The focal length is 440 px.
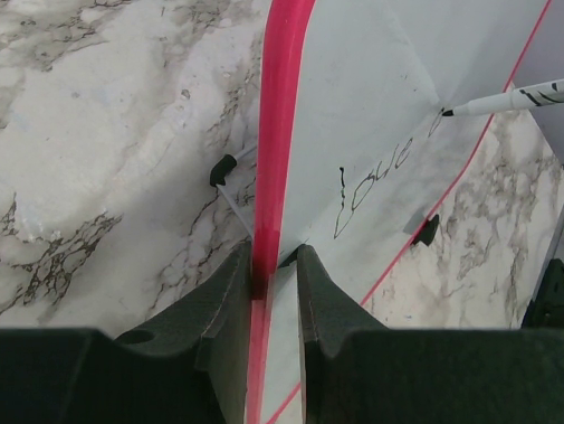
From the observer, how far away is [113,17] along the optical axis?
29.7cm

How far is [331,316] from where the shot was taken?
0.086m

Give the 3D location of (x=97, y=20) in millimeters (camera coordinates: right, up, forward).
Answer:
(-123, 127, 290)

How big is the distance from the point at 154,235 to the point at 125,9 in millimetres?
159

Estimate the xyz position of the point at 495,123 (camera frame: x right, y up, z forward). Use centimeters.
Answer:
(28.1, 11.6, 56.2)

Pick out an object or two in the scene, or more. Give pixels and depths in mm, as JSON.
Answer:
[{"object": "marker", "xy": [543, 95], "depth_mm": 182}]

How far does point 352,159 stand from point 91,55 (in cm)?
22.1

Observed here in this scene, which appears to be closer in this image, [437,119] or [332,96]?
[332,96]

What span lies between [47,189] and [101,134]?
4.7cm

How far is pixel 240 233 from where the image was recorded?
12.61 inches

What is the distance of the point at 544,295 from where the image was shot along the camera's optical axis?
532 mm

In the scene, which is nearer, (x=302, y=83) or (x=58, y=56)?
(x=302, y=83)

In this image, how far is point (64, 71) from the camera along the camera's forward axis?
27.2 cm

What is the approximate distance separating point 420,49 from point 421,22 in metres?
0.013

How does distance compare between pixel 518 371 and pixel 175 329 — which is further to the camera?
pixel 175 329

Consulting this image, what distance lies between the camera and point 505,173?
1.802 ft

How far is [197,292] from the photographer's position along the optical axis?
0.333 ft

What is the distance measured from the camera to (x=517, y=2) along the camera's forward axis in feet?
0.724
